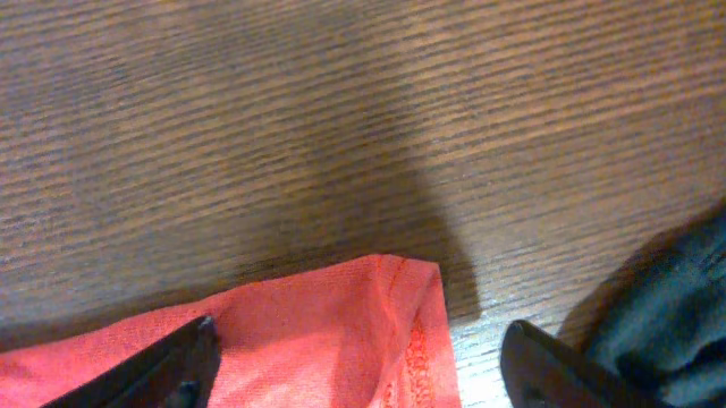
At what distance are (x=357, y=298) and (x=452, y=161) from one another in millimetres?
46

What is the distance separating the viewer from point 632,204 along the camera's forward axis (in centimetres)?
10.8

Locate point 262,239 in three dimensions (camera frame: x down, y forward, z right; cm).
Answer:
(1.0, 10.0, -2.6)

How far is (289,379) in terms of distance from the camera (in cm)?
10.1

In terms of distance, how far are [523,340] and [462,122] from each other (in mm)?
58

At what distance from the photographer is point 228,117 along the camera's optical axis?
97 mm

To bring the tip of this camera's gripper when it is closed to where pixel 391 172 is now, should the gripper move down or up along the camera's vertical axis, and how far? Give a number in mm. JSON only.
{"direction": "up", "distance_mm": 43}

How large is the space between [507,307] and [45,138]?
0.435 feet

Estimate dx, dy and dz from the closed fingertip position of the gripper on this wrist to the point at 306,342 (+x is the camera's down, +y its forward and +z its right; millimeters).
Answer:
(3, 6, -14)

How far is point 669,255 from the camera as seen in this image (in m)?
0.11

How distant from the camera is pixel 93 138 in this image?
0.09 metres

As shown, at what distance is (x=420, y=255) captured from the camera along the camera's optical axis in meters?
0.10

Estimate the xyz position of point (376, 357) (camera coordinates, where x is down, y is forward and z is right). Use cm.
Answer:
(4.3, 10.2, 0.5)

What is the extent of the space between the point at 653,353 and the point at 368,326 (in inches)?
3.28

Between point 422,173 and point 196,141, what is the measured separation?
0.06 m

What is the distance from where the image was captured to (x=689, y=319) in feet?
0.34

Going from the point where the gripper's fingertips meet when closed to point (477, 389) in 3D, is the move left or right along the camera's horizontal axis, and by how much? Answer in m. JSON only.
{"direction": "right", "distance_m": 0.035}

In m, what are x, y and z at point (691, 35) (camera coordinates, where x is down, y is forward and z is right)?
(-0.049, 0.107, 0.097)

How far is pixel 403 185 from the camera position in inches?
4.01

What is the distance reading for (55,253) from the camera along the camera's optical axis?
95 millimetres

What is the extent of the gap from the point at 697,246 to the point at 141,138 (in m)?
0.16

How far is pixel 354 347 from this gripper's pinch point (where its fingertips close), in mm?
9
